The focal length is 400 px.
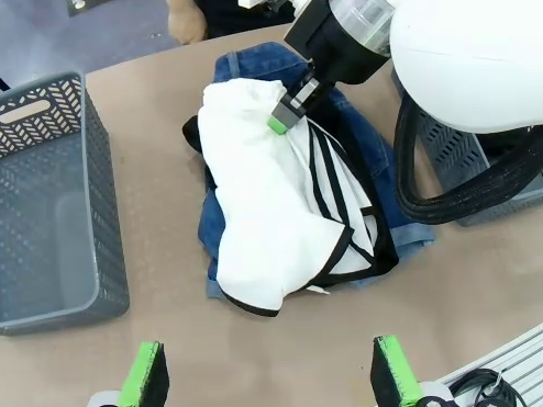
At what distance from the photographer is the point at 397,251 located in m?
0.470

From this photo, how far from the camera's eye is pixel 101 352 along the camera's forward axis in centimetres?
43.6

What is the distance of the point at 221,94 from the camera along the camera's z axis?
1.472 ft

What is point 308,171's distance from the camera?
0.444 meters

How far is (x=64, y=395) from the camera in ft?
1.351

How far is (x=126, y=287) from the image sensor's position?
0.458 metres

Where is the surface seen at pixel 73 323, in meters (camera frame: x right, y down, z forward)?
(-0.231, 0.138, 0.408)

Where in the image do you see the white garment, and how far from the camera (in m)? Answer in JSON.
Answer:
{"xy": [272, 210], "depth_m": 0.407}

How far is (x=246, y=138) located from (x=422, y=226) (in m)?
0.243

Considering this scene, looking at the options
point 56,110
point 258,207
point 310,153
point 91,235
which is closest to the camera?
point 91,235

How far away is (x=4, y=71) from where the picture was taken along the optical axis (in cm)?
169.6

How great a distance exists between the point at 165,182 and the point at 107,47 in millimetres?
1574

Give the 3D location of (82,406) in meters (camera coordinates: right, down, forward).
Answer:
(-0.233, 0.250, 0.409)

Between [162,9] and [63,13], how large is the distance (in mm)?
608

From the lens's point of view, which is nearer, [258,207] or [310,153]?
[258,207]

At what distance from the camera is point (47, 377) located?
41.9 cm

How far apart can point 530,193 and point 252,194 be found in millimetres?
327

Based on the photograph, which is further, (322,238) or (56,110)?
(56,110)
